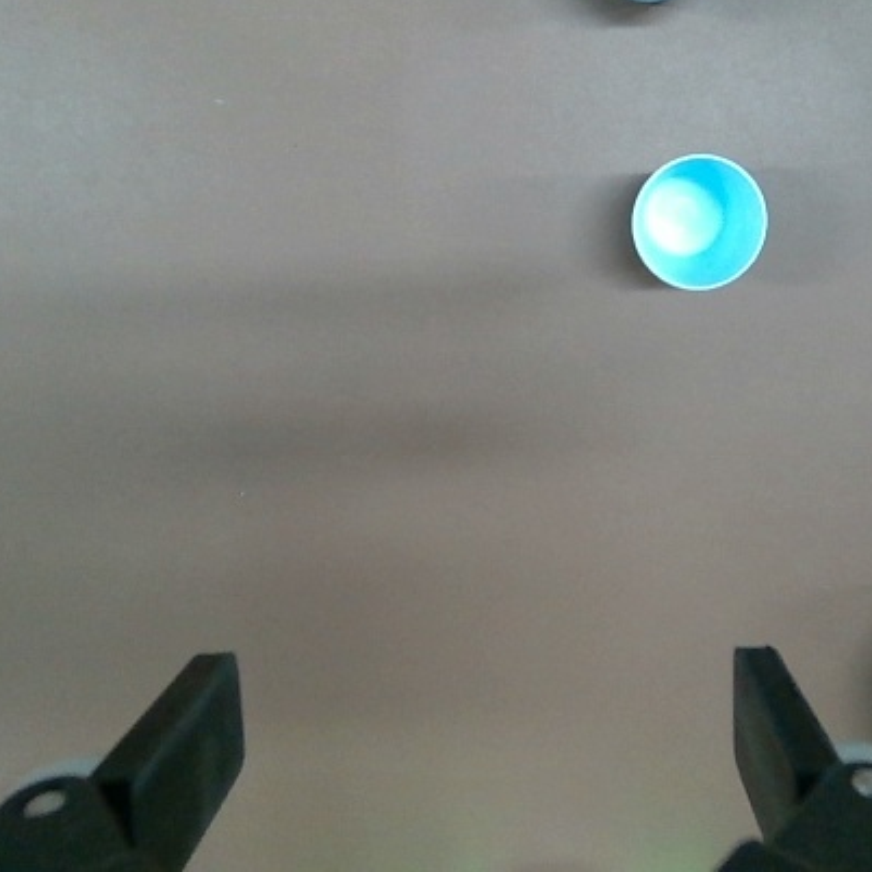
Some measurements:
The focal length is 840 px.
1. My fingers vs the cup located at <701, 209>: how far apart, left to right?
0.116 m to the right
2. Report the distance the cup located at <701, 209> lies ahead of the fingertips along the gripper's heading.
0.394 m
3. How far above or below the gripper's pointing line is the cup located at <701, 209> in the wrist camera image?
0.109 m up
